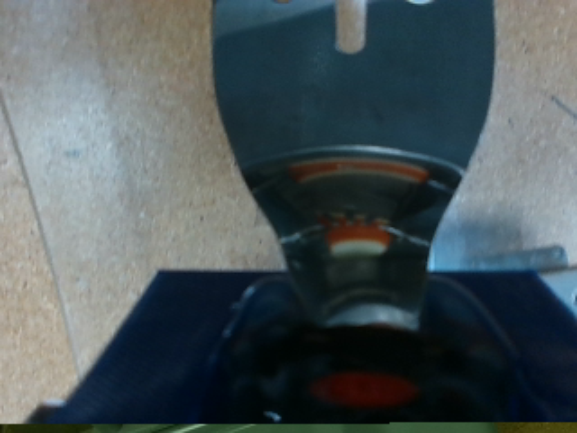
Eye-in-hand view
- depth at the surface at (6, 365): 0.26 meters
- the surface at (558, 228) camera range: 0.27 meters
- range to the surface at (53, 101): 0.24 meters
- viewer distance to the surface at (152, 148): 0.25 meters
- camera range to the surface at (529, 29): 0.24 meters
- depth to the surface at (540, 15): 0.24 meters
- d(the surface at (529, 29), the surface at (172, 177)): 0.17 meters
- distance camera to the surface at (172, 177): 0.25 meters
